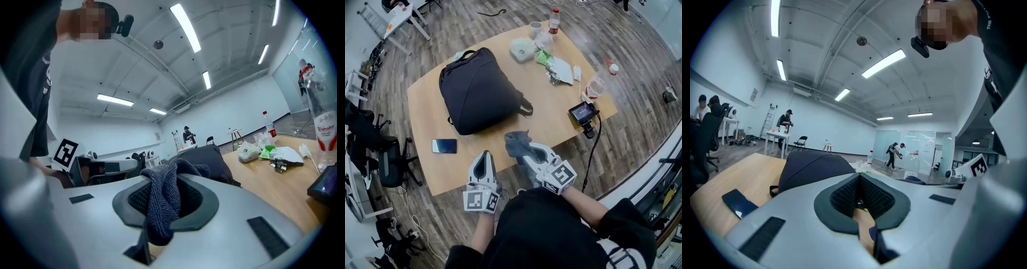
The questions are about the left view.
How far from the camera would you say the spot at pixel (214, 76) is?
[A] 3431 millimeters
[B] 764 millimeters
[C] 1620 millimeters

A

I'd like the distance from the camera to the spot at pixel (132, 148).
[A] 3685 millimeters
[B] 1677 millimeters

A

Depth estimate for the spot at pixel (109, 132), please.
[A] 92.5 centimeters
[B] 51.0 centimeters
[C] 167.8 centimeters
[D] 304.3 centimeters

D

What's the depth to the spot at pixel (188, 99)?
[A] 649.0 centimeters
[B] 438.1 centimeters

B

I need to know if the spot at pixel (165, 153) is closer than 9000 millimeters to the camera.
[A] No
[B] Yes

B

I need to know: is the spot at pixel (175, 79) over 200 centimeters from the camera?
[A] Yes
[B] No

A

